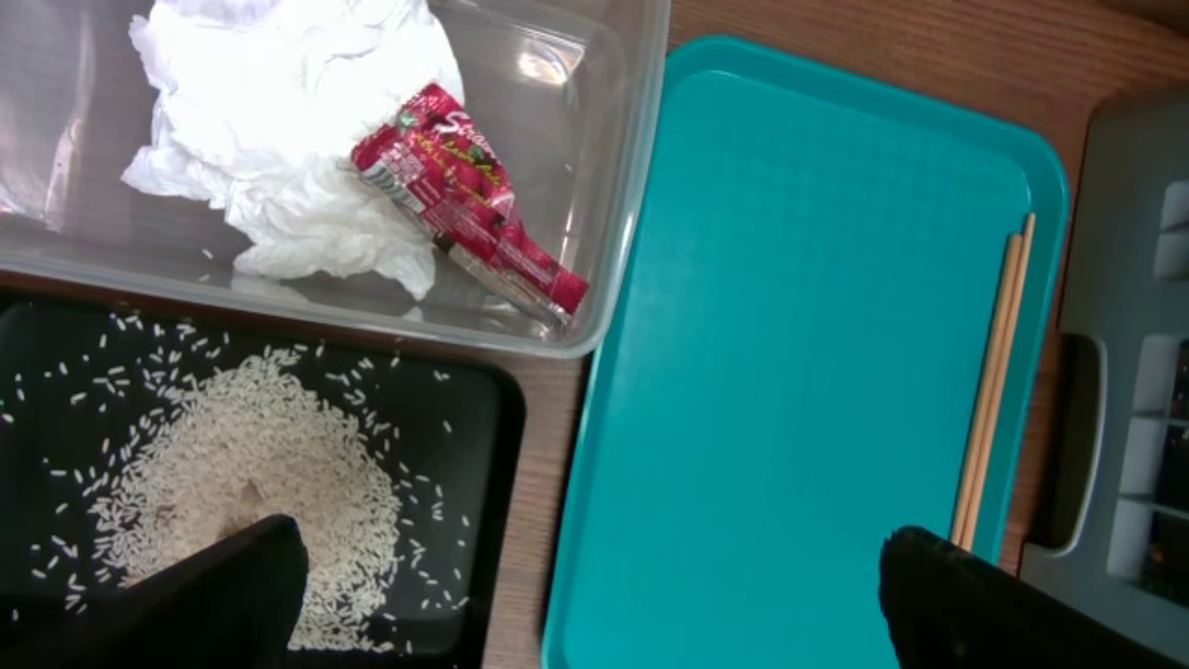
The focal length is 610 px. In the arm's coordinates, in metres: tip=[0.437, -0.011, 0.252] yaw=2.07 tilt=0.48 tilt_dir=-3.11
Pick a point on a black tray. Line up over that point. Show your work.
Black tray: at (51, 327)
Spot straight below the gripper: (491, 379)
Gap right in the picture ≈ -0.216 m
Gap up in the picture ≈ 0.029 m
Picture right, in the arm's axes = (cos(yaw), sin(yaw)) = (cos(2.07), sin(2.07)) = (-0.479, 0.878)
Picture up, in the arm's axes = (-sin(yaw), cos(yaw)) = (-0.878, -0.479)
Move = gap right × picture right + gap up × picture up = -0.216 × (-0.479, 0.878) + 0.029 × (-0.878, -0.479) = (0.078, -0.204) m
New position = tip + move = (0.437, -0.011) + (0.078, -0.204) = (0.515, -0.215) m
Distance to move = √(0.078² + (-0.204)²) = 0.218 m
Lined up already (within 0.02 m)? 0.218 ≥ 0.02, so no
